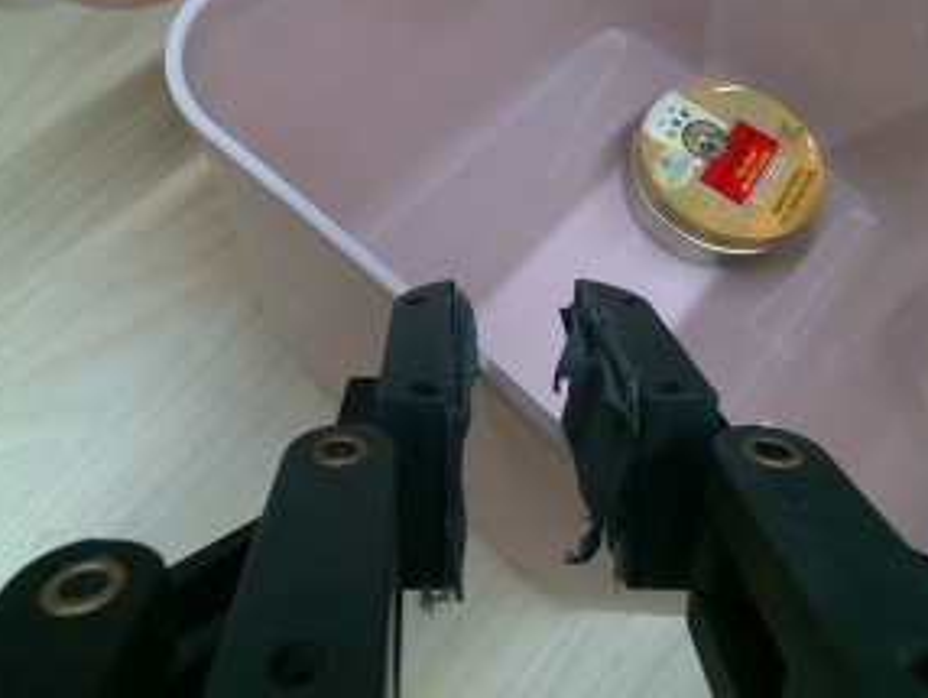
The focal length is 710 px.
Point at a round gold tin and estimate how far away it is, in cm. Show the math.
Pixel: (728, 170)
Endpoints: (638, 133), (809, 219)
Apparent span = sqrt((809 - 638)**2 + (219 - 133)**2) = 191 px
Physical span ~ 6.8 cm
Depth = focal length * physical span / apparent span = 710 * 6.8 / 191 = 25.3 cm
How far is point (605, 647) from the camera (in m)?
0.214
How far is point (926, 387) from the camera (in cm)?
25.5
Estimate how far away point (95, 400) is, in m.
0.226
